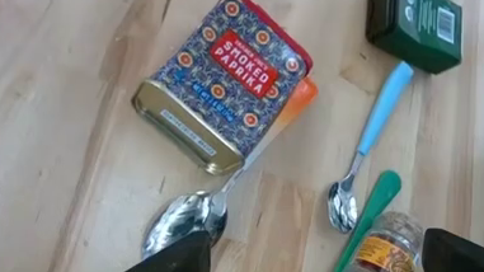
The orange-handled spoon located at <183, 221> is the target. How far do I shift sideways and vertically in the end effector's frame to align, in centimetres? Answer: Left 6.5 cm; down 4.8 cm
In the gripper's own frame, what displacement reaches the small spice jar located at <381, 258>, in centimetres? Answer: Right 5.3 cm; down 8.4 cm; forward 13.1 cm
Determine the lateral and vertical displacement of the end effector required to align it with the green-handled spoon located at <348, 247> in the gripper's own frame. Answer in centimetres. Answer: Right 3.6 cm; down 9.1 cm
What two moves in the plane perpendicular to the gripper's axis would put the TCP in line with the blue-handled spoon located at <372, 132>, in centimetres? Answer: Right 5.9 cm; down 2.2 cm
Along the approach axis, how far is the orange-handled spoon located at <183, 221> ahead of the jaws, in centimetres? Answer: 10.9 cm
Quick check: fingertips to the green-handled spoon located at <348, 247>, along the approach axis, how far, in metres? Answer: 0.158 m
